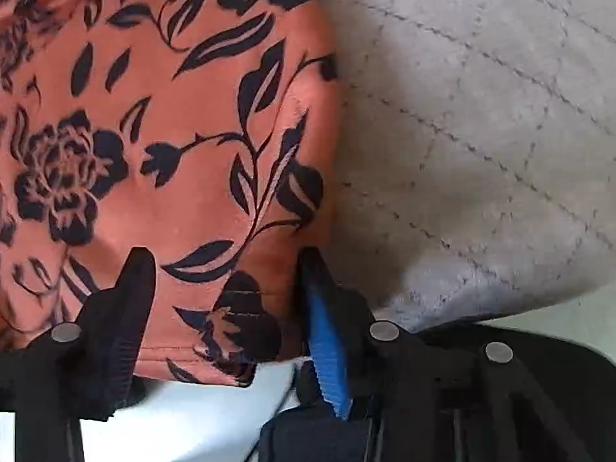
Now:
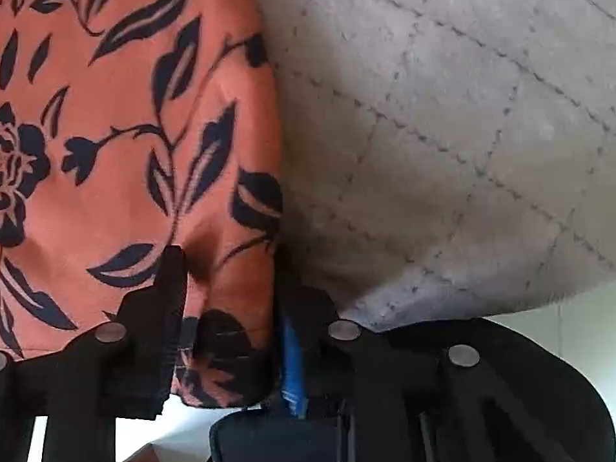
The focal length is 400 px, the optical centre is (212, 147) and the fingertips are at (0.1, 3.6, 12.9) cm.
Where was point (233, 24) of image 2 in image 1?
[313, 49]
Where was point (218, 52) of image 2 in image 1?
[296, 69]
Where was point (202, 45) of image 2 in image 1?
[285, 64]
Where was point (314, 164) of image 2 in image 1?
[383, 172]
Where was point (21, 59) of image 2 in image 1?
[97, 70]
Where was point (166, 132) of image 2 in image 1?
[251, 140]
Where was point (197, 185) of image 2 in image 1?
[276, 186]
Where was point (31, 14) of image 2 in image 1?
[108, 29]
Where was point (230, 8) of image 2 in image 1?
[309, 33]
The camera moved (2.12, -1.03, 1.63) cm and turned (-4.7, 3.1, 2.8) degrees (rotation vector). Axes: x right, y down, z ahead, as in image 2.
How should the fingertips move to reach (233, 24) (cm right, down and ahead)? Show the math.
In image 1: (313, 49)
Lens distortion: too large to triangulate
Depth ≈ 12.1 cm
Right of the camera ≈ 0.7 cm
Down from the camera ≈ -3.9 cm
From the fingertips = (right, down, depth) − fingertips = (0.7, -3.9, 12.1) − (0.1, 3.6, 12.9) = (0.6, -7.5, -0.8) cm
Between the fingers? no
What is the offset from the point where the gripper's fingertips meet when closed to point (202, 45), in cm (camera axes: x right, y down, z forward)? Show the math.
In image 1: (285, 64)
Lens distortion: small
Corrected for the turn = (285, 64) rotated by (4.7, -3.1, -2.8) degrees = (259, 27)
Parallax in x = 259 − 202 = 57 px
Pixels from centre = 259 − 212 = 47 px
Depth = (focal length × move right − pixels from centre × move ahead) / parallax = (400 × 2.12 − 47 × 1.63) / 57 = (848 − 76.61) / 57 = 771.39 / 57 = 13.5 cm
Right of the camera = (x − centre x) × depth / focal length = (202 − 212) × 13.5 / 400 = -0.3 cm
Down from the camera = (y − centre y) × depth / focal length = (45 − 147) × 13.5 / 400 = -3.4 cm
From the fingertips = (right, down, depth) − fingertips = (-0.3, -3.4, 13.5) − (0.1, 3.6, 12.9) = (-0.4, -7.0, 0.6) cm
Between the fingers? no
